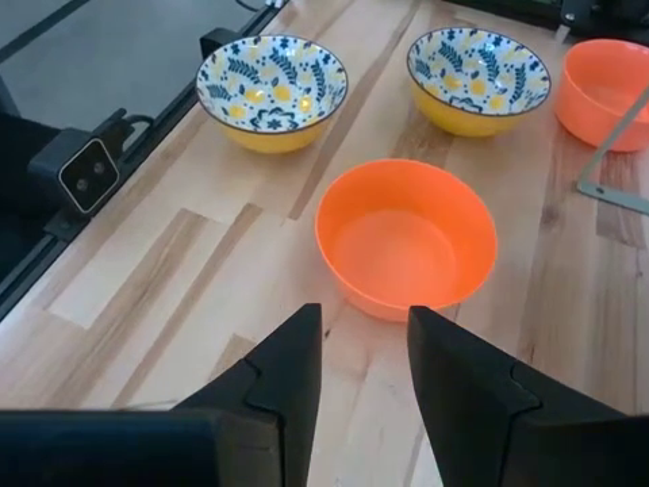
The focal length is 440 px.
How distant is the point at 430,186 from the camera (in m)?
0.322

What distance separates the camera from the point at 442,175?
31.3 cm

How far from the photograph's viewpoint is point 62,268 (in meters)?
0.304

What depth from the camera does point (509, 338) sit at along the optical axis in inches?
11.61

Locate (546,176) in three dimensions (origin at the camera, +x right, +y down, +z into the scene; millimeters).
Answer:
(195, -58, 381)

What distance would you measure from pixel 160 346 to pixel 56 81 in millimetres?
1841

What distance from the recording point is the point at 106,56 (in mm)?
1797

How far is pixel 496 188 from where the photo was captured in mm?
370

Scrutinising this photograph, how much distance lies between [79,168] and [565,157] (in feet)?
1.317

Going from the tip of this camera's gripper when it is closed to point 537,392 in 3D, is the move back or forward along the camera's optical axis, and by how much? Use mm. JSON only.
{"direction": "back", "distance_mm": 47}

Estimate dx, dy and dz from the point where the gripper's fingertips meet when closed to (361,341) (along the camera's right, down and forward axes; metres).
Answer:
(0.014, 0.045, 0.179)

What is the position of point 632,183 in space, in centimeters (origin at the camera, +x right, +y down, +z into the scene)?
(27.1, -5.3, 38.1)

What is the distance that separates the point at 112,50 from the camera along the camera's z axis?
1.824m

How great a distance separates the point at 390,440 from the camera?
0.255 meters

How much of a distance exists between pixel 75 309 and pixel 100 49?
6.322ft

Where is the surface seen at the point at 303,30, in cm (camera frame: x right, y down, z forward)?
(-2.3, -23.6, 48.3)

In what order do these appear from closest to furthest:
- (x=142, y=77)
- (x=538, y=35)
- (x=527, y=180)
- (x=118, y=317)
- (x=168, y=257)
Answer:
1. (x=118, y=317)
2. (x=168, y=257)
3. (x=527, y=180)
4. (x=538, y=35)
5. (x=142, y=77)

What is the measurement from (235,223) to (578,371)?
0.259 metres

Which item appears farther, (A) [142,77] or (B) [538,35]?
(A) [142,77]

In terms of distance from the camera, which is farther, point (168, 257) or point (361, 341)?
point (168, 257)

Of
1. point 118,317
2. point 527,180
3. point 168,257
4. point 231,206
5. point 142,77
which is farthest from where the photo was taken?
point 142,77

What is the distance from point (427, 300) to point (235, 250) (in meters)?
0.142

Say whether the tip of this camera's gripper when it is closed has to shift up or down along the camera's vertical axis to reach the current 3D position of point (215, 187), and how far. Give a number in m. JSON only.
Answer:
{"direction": "up", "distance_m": 0.065}

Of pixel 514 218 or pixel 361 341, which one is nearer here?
pixel 361 341

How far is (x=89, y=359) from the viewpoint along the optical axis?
27.0 centimetres

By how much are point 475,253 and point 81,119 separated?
168.0 cm

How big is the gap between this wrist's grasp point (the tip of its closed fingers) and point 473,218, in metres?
0.219
